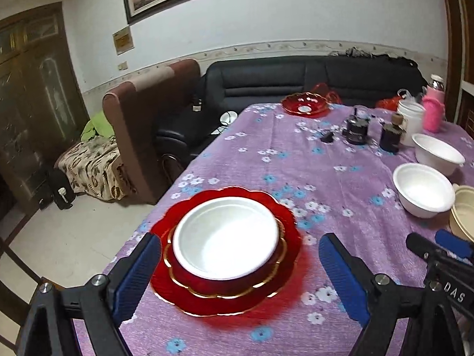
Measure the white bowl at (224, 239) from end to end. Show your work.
Physical span ≈ 13.0 cm
Edge pixels: (173, 251), (277, 225)
Span in the image = √((277 - 173)² + (251 - 225)²) = 107 px
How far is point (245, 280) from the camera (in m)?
0.22
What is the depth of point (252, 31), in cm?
146.8
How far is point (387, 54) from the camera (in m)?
1.17
